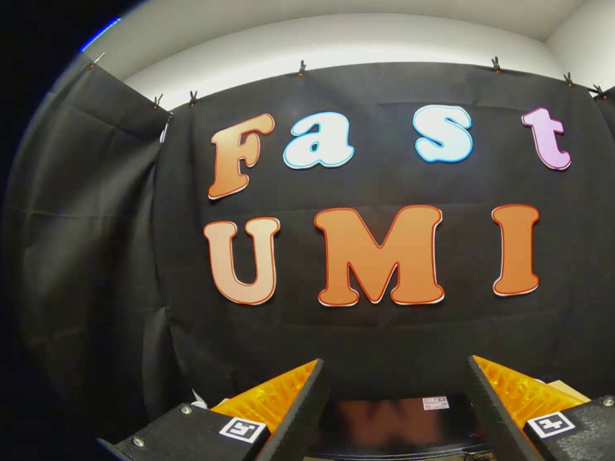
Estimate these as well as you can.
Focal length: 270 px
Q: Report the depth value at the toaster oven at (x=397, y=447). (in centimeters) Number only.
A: 26.4
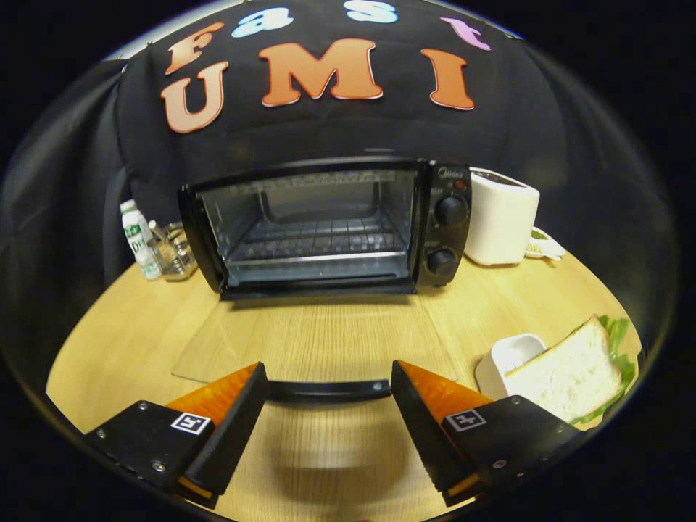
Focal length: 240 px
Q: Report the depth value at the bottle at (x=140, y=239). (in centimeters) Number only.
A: 31.5
